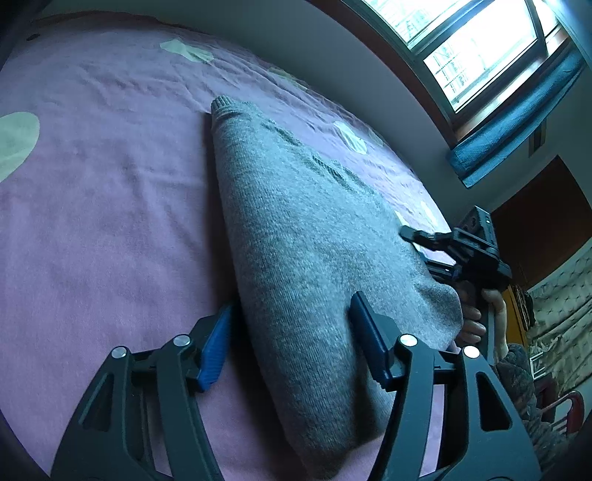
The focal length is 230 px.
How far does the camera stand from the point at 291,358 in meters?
0.083

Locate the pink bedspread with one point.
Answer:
(111, 229)

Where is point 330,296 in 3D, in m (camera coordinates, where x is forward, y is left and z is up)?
(0.104, -0.016, -0.023)

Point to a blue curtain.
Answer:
(518, 122)

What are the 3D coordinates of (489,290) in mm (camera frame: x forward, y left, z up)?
(198, -228, -52)

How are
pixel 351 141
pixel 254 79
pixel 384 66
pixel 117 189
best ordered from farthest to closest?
pixel 384 66
pixel 351 141
pixel 254 79
pixel 117 189

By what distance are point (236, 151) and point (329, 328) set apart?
4.74 inches

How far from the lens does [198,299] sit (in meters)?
0.103

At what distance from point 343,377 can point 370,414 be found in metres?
0.026

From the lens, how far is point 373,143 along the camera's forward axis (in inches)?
21.95

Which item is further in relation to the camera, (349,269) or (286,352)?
(349,269)

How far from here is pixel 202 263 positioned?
11.5 centimetres

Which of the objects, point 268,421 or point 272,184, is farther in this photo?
point 272,184

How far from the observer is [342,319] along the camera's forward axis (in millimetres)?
101

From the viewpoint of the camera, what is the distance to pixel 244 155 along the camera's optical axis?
0.454 ft

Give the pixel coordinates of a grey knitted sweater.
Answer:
(303, 237)

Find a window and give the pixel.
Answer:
[474,56]

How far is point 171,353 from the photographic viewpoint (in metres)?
0.066

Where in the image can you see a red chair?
(575,411)

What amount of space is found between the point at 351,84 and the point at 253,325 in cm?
80.2

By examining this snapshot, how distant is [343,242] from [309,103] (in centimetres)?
34.9

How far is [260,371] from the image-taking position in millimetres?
101
